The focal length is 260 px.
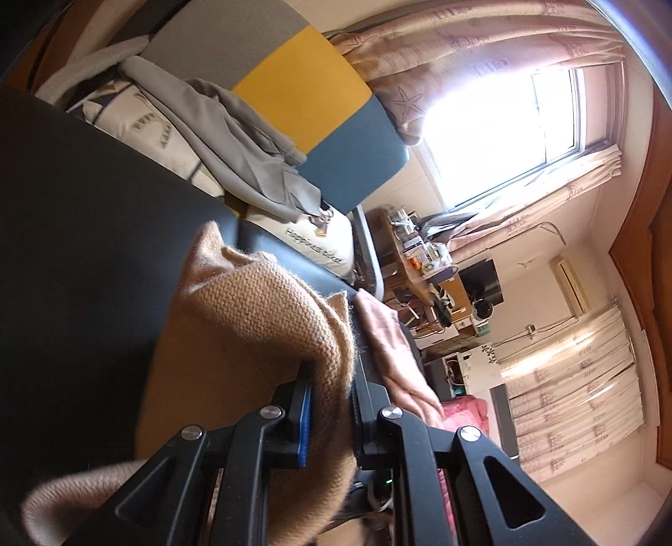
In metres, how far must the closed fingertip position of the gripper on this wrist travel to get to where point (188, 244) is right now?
0.309

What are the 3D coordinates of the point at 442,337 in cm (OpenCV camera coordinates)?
(116.8, 48.1, 250.7)

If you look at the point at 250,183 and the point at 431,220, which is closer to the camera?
the point at 250,183

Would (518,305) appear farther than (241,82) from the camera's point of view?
Yes

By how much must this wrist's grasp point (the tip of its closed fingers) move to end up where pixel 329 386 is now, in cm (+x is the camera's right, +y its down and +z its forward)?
(-0.1, 0.4, -3.0)

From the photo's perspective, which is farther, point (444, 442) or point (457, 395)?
point (457, 395)

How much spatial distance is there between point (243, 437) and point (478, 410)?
2.862 metres

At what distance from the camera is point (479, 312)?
256.3cm

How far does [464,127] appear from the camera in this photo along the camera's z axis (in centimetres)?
112.9

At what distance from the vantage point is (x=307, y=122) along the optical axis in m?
0.763

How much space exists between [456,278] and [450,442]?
8.659 feet

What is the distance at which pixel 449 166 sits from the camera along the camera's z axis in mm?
1385

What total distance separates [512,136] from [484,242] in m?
0.836

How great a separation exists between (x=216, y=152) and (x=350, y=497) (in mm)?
793

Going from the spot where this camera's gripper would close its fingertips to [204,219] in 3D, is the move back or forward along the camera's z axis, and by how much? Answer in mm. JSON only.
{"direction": "forward", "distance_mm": 247}

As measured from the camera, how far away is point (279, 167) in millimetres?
778

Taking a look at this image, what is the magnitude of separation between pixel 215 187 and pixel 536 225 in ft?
7.721

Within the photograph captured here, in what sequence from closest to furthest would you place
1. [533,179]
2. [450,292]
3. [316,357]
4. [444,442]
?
[444,442]
[316,357]
[533,179]
[450,292]

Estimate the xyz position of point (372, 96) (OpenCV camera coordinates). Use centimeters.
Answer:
(15.8, -74.6, 76.9)

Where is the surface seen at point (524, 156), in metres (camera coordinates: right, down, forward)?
(1.427, -0.992, 1.297)

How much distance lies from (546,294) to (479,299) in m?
1.134

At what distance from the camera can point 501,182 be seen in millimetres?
1522

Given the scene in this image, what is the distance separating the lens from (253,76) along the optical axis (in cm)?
57.5

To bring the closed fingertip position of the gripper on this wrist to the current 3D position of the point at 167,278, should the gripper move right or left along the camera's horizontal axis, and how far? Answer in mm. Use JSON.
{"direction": "left", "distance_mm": 211}

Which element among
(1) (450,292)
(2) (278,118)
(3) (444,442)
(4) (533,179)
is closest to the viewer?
(3) (444,442)

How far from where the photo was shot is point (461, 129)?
3.741 ft

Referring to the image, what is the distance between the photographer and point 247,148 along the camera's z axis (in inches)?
25.61
